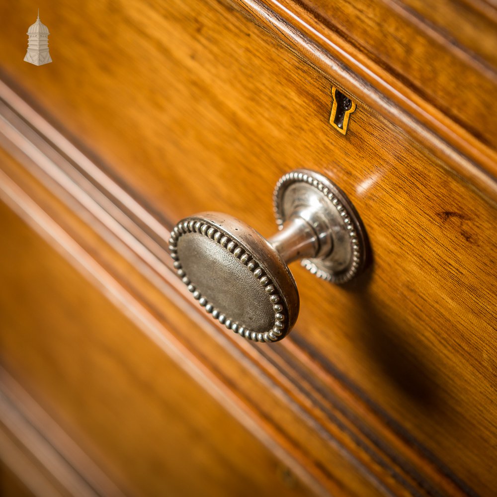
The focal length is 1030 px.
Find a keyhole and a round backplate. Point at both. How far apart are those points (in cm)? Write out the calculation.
Keyhole: pixel (341, 110), depth ≈ 35.4 cm
Round backplate: pixel (324, 219), depth ≈ 38.7 cm
Gap across the image ≈ 3.7 cm
Depth gap = 38.7 - 35.4 = 3.3 cm
Total distance = √(gap across the image² + depth gap²) = √(3.7² + 3.3²) = 5.0 cm
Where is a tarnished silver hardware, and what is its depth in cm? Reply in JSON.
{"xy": [261, 262], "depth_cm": 35.0}
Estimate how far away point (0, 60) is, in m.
0.510
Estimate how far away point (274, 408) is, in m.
0.460
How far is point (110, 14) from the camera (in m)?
0.426
